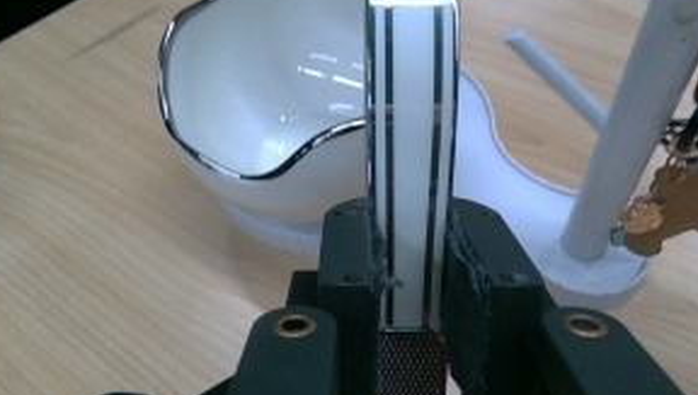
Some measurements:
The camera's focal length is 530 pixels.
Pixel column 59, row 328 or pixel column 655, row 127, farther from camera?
pixel column 59, row 328
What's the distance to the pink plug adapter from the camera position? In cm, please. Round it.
no pink plug adapter in view
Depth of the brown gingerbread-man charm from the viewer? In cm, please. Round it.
about 20 centimetres
